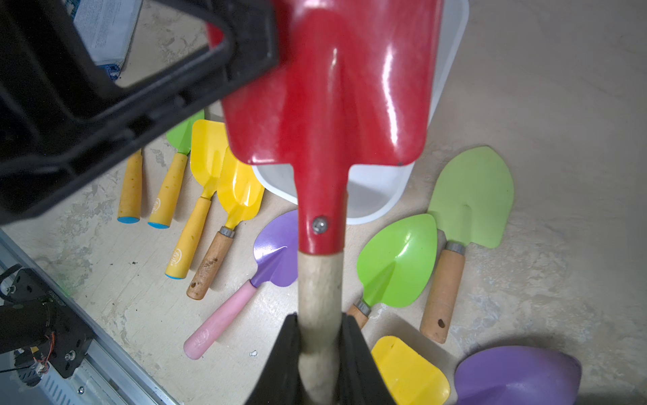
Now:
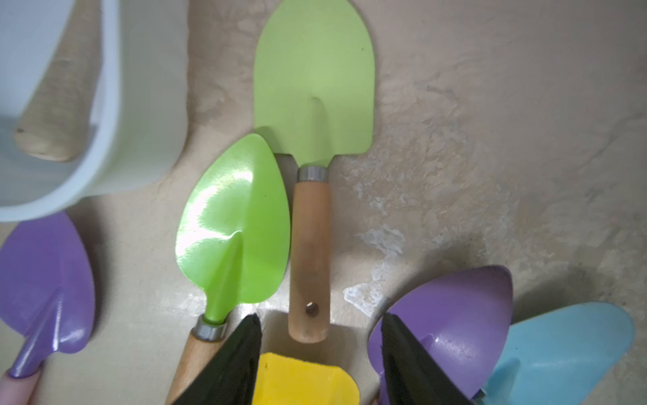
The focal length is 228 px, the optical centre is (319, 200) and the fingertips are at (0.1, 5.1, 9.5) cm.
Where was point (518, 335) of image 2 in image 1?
out of view
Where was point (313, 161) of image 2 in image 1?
[457, 240]
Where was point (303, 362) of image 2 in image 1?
[418, 355]
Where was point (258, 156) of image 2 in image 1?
[427, 226]
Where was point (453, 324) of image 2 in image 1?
[526, 385]
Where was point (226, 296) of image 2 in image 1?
[377, 294]
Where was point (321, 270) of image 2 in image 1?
[451, 305]
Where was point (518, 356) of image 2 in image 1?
out of view
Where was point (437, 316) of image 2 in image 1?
[515, 373]
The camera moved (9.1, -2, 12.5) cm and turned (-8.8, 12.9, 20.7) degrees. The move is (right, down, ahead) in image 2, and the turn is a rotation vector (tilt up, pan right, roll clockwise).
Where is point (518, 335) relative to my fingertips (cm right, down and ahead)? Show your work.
Same point in image 1: out of view, so can't triangulate
Estimated depth ≈ 14.4 cm
Right of the camera ≈ 12.7 cm
Down from the camera ≈ 8.0 cm
Offset = (right, down, depth) - fingertips = (12.7, 8.0, 14.4) - (0.1, 5.1, 9.5) = (12.6, 2.9, 4.9) cm
Between the fingers? no
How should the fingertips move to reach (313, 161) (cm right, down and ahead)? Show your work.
Same point in image 1: (457, 240)
Lens distortion: small
Corrected for the turn = (457, 240) rotated by (8.8, -12.9, -20.7) degrees = (394, 166)
Parallax in x = 394 - 313 = 81 px
Pixels from centre = 394 - 319 = 75 px
Depth = (focal length · move right - pixels from centre · move ahead) / parallax = (228 · 9.1 - 75 · 12.5) / 81 = (2074.8 - 937.5) / 81 = 1137.3 / 81 = 14.0 cm
Right of the camera ≈ -0.4 cm
Down from the camera ≈ -2.2 cm
Offset = (right, down, depth) - fingertips = (-0.4, -2.2, 14.0) - (0.1, 5.1, 9.5) = (-0.5, -7.3, 4.5) cm
Between the fingers? no
